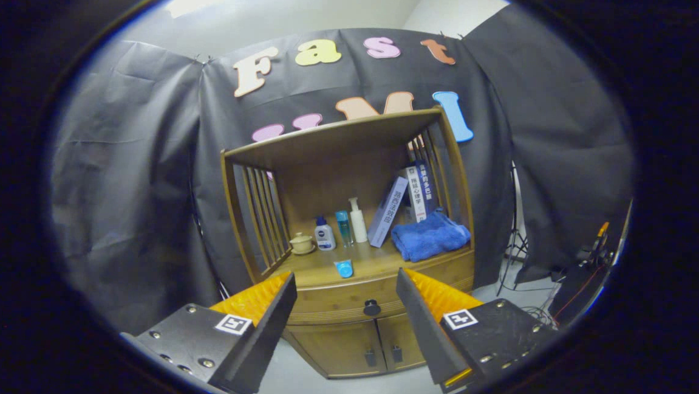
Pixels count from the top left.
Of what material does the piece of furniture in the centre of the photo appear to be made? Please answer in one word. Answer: Wood
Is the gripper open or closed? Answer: The gripper is open.
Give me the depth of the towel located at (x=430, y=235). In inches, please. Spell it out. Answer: seventeen inches
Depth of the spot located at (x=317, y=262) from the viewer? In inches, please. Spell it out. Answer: twenty-two inches
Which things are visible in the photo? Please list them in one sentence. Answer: A wooden cabinet, a blue towel, several books, a white pump bottle, other bottles or tubes, a small lidded pot, colourful letters on a black backdrop and two gripper fingers are visible.
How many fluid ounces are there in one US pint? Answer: 16 US fluid ounces
